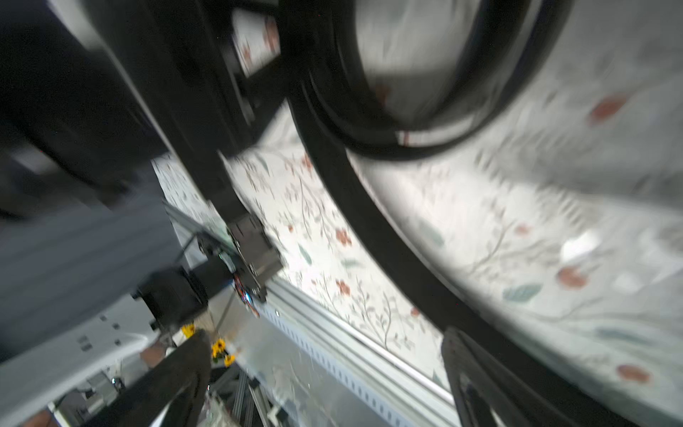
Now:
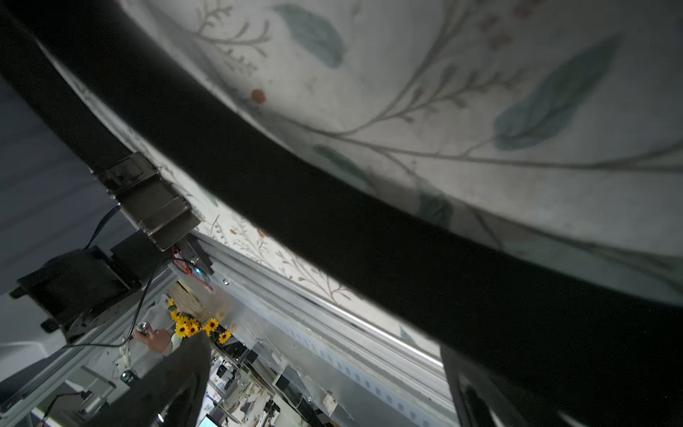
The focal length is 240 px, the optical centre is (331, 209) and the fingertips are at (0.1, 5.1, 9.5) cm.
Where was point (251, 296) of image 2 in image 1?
[298, 328]
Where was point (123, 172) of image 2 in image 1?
[244, 226]
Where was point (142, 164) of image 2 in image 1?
[255, 221]
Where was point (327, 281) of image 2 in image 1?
[386, 332]
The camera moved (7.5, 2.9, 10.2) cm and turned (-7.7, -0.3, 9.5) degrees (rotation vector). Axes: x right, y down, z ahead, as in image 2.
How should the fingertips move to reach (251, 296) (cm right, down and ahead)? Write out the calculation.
Same point in image 1: (298, 328)
Lens distortion: small
Corrected for the turn = (298, 328) rotated by (7.7, 0.3, -9.5) degrees = (317, 294)
Disparity in x = 317 - 251 = 66 px
Pixels from centre = 317 - 331 = -14 px
Depth = (focal length · move right - pixels from centre · move ahead) / disparity = (240 · 7.5 - (-14) · 10.2) / 66 = (1800 - (-142.8)) / 66 = 1942.8 / 66 = 29.4 cm
Right of the camera ≈ -9.8 cm
Down from the camera ≈ 10.0 cm
Offset = (right, down, depth) - fingertips = (-9.8, 10.0, 29.4) - (0.1, 5.1, 9.5) = (-9.9, 4.9, 19.9) cm
Between the fingers? no
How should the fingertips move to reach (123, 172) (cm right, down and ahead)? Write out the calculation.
Same point in image 1: (244, 226)
Lens distortion: small
Corrected for the turn = (244, 226) rotated by (7.7, 0.3, -9.5) degrees = (247, 208)
Disparity in x = 247 - 123 = 124 px
Pixels from centre = 247 - 331 = -84 px
Depth = (focal length · move right - pixels from centre · move ahead) / disparity = (240 · 7.5 - (-84) · 10.2) / 124 = (1800 - (-856.8)) / 124 = 2656.8 / 124 = 21.4 cm
Right of the camera ≈ -18.6 cm
Down from the camera ≈ -3.0 cm
Offset = (right, down, depth) - fingertips = (-18.6, -3.0, 21.4) - (0.1, 5.1, 9.5) = (-18.7, -8.1, 11.9) cm
Between the fingers? no
